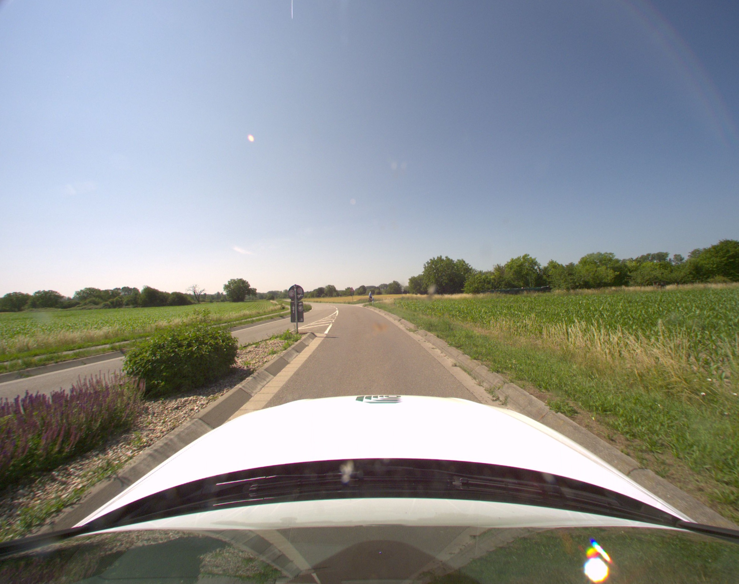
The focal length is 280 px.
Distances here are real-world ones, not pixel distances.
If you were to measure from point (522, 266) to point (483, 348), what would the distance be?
7025cm

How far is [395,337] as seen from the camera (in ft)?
30.4

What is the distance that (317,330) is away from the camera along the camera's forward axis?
38.4ft

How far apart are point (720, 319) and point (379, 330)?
38.6 feet

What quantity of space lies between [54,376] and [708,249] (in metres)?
90.9

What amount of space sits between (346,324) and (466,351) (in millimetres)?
8350

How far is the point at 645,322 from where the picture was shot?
9922 mm

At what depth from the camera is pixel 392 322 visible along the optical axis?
1420 cm

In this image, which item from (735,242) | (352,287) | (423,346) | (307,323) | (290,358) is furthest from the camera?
(735,242)

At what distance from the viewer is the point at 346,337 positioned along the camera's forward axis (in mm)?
9529

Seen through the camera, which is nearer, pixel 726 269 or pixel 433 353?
pixel 433 353

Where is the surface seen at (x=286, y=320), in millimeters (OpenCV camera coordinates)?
(-5903, 1982, 18571)

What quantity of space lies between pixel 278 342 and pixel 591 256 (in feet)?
250

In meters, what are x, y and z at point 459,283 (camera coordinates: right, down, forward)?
(20.88, -1.59, 68.16)

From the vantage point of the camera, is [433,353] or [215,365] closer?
[215,365]

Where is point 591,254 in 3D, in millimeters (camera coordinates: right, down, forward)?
(48746, -7969, 62238)

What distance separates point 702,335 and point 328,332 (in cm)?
1090

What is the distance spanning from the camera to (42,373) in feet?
21.5

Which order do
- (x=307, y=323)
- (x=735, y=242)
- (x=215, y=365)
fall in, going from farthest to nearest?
(x=735, y=242) → (x=307, y=323) → (x=215, y=365)

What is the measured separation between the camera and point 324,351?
7.22 meters

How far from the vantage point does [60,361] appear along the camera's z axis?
7138mm

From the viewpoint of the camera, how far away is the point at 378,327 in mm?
12303

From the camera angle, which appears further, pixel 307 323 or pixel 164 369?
pixel 307 323
